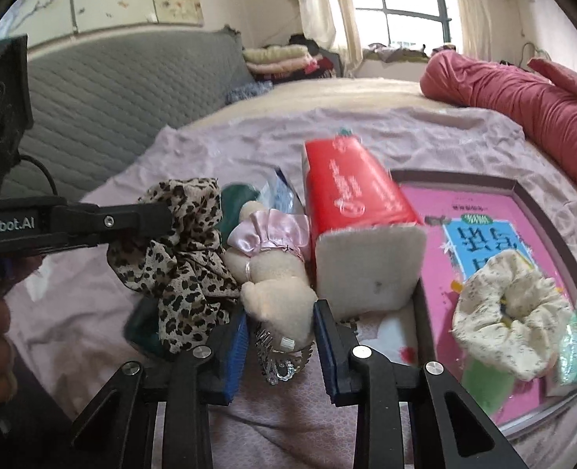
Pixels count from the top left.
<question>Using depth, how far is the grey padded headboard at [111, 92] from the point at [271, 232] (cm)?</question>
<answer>Approximately 87.4 cm.</answer>
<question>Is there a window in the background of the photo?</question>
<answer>Yes, at the top</answer>
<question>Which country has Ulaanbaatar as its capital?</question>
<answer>Mongolia</answer>
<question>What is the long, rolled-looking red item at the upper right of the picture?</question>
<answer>A red pillow or bolster</answer>
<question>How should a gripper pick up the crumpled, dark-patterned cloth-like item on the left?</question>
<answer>Pinch a fold of it gently and lift slowly so it doesn't snag or drag other things along.</answer>
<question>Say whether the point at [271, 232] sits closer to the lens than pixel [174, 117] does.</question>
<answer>Yes.</answer>
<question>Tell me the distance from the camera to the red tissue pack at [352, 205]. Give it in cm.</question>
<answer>Approximately 14.8 cm.</answer>
